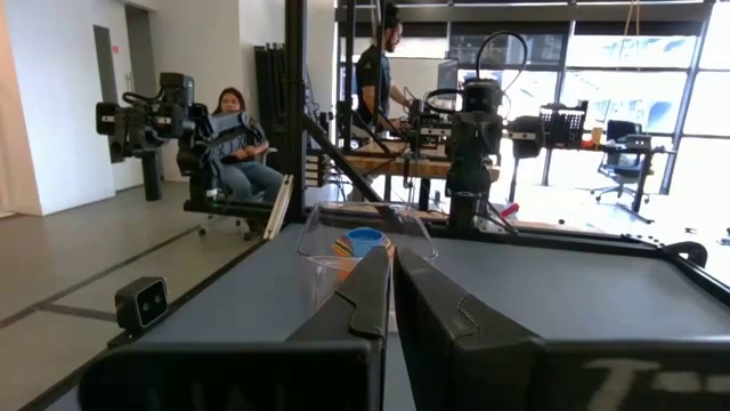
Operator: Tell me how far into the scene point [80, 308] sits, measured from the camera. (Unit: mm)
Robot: 2305 mm
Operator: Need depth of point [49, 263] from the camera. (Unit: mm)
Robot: 2895 mm
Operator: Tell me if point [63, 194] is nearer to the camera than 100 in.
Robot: no
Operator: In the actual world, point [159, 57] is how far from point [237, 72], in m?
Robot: 1.033 m
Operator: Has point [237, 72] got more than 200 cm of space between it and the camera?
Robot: yes
